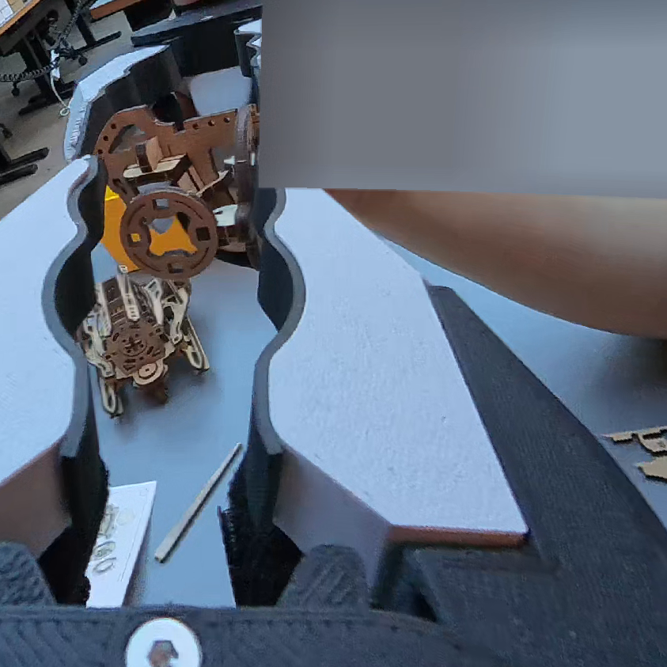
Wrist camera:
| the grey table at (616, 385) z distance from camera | 45 cm |
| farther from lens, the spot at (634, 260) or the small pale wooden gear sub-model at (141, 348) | the small pale wooden gear sub-model at (141, 348) |
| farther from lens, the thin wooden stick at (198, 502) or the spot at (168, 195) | the thin wooden stick at (198, 502) |
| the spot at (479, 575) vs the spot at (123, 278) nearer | the spot at (479, 575) |
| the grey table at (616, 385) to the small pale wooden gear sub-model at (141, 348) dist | 33 cm |
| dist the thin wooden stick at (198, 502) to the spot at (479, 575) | 41 cm |
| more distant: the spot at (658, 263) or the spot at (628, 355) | the spot at (628, 355) |
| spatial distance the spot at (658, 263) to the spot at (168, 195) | 34 cm |
